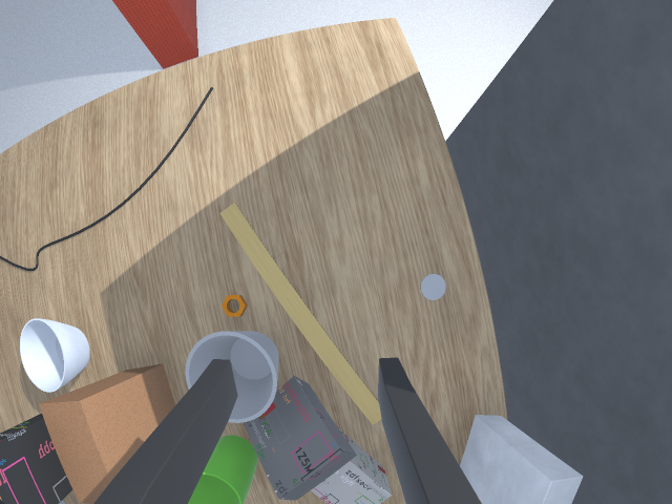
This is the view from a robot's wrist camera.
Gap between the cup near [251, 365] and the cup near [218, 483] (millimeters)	48 mm
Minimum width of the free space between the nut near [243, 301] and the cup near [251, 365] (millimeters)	14 mm
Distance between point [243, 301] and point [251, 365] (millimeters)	60 mm
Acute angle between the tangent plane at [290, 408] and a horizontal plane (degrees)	46 deg
